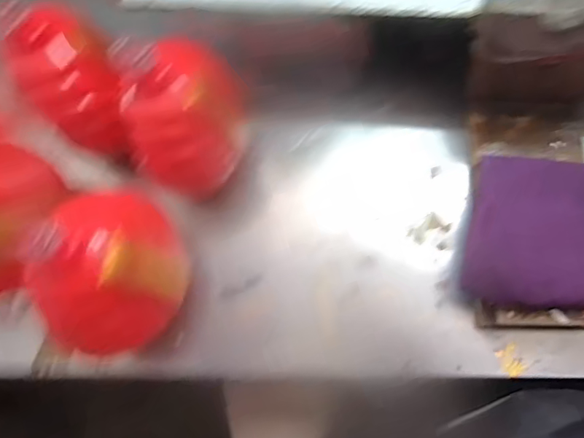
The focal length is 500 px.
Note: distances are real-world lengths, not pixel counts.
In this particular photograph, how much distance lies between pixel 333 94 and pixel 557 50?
0.753 feet

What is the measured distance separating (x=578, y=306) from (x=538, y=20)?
0.243 m

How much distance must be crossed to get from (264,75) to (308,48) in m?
0.053

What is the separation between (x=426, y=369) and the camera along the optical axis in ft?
1.421

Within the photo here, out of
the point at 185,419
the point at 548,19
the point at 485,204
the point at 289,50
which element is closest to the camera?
the point at 548,19

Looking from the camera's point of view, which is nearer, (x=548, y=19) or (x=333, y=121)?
(x=548, y=19)

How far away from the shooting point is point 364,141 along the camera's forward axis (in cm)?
53.4

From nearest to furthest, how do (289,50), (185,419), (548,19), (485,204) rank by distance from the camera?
(548,19) < (485,204) < (289,50) < (185,419)

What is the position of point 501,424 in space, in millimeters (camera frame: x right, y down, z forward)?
(136, 132, 307)

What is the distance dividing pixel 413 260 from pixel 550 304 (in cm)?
13.0

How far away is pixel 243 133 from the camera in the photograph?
1.719 ft

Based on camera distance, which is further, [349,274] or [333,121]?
[333,121]

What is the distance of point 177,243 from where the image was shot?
1.596ft

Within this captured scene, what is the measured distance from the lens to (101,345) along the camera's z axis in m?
0.441

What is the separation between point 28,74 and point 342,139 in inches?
10.90

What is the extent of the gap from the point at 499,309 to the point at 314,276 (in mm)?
174

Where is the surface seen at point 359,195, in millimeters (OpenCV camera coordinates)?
(76, -26, 532)

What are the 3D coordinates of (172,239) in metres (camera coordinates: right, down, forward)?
(-0.099, 0.017, 0.479)

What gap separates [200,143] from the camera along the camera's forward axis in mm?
469

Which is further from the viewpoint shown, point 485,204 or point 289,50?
point 289,50

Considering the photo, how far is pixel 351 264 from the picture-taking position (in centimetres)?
47.9

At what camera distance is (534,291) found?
40.8 cm

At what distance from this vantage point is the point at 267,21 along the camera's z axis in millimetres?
497
